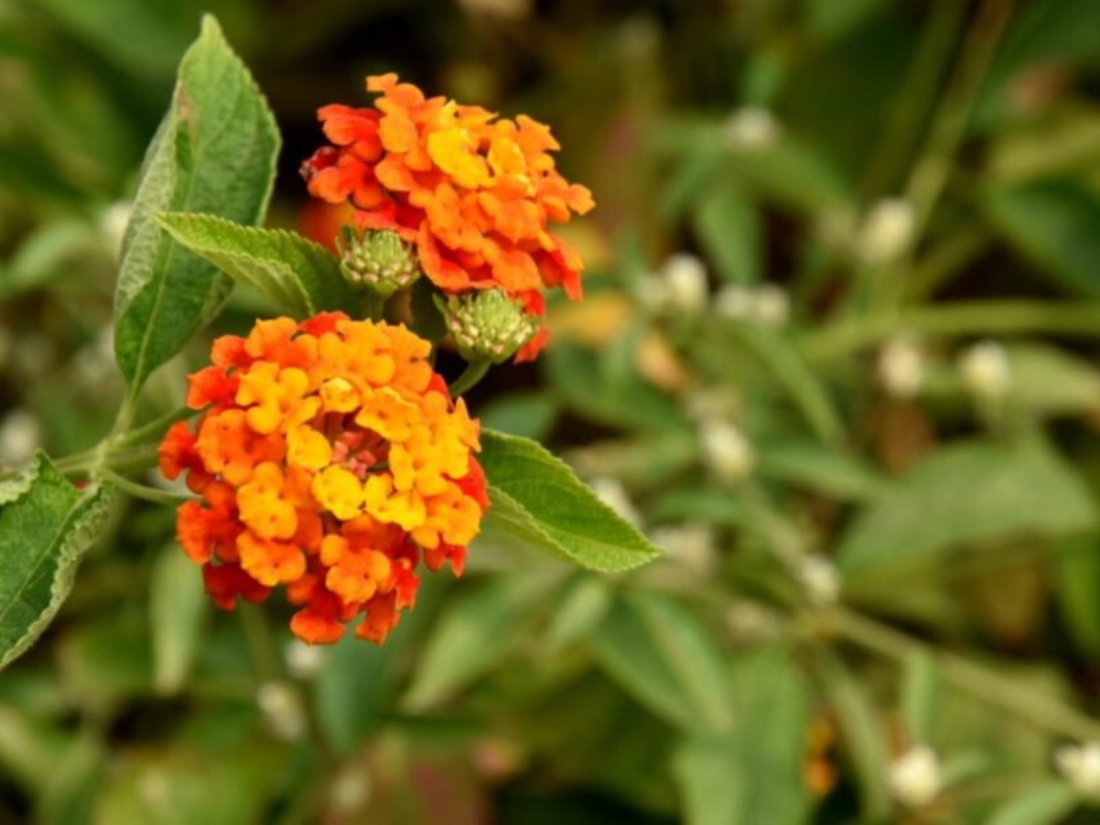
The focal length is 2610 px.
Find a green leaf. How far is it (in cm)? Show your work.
Location: (191, 179)
Endpoints: (133, 395), (236, 55)
Size in the image = √((236 - 133)² + (395 - 55)²) = 355 px
Actual size ≈ 3.5 cm
Depth = focal length × actual size / size in the image = 2610 × 3.5 / 355 = 25.7 cm
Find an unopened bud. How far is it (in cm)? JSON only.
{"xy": [488, 323], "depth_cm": 23.7}
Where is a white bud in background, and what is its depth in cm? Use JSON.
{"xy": [1095, 770], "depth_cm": 33.2}
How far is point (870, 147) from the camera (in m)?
0.459
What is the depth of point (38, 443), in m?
0.391
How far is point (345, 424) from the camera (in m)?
0.233
